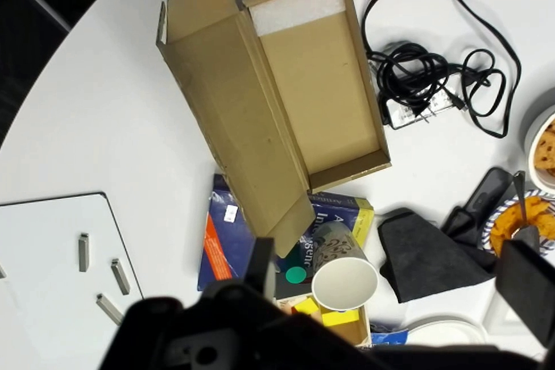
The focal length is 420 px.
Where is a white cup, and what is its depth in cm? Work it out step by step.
Pixel: (344, 276)
Edges: (344, 225), (344, 310)
Span in the image = 310 - 225 = 85 px
True span: about 11.8 cm
Depth = focal length * true span / span in the image = 420 * 11.8 / 85 = 58.3 cm
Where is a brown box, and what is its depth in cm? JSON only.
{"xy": [276, 87], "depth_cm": 54.8}
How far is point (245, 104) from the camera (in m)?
0.482
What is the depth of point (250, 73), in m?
0.491
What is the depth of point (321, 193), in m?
0.628
